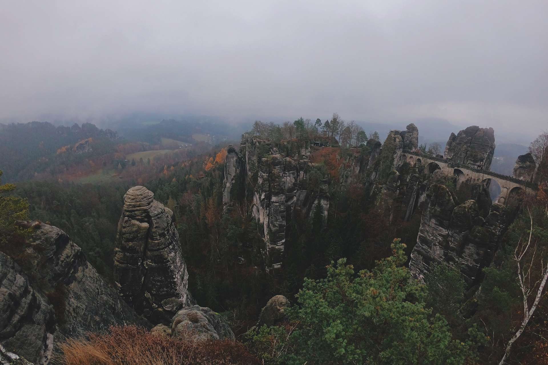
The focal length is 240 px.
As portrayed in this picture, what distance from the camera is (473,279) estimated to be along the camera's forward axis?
20000 mm

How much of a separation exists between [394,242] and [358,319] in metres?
5.06

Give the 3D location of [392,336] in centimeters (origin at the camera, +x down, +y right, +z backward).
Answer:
(506, 388, -778)

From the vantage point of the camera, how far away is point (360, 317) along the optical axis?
26.2 feet

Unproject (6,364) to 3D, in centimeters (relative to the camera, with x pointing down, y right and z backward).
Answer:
(475, -696, -619)

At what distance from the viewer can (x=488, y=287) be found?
14672 mm

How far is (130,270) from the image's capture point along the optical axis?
14617 mm

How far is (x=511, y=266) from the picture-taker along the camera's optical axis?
1459 centimetres

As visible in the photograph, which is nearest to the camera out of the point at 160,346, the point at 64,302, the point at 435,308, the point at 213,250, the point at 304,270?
the point at 160,346

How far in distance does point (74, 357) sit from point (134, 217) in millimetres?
7622

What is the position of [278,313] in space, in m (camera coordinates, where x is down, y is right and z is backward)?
(11.17, 0.42, -20.20)

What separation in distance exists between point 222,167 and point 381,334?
6291 cm

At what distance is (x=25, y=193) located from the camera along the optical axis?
78875 mm

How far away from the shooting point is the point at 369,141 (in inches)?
2254

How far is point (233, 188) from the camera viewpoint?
47.8 meters

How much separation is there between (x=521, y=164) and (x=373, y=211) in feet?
73.8

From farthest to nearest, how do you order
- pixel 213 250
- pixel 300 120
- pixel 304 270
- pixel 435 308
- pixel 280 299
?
pixel 300 120 → pixel 213 250 → pixel 304 270 → pixel 280 299 → pixel 435 308

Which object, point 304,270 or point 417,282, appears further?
point 304,270

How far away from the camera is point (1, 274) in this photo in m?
7.98

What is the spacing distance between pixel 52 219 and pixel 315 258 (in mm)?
66240

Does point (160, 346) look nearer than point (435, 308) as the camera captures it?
Yes

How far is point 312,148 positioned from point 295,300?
42662mm

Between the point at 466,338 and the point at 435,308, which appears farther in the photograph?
the point at 435,308
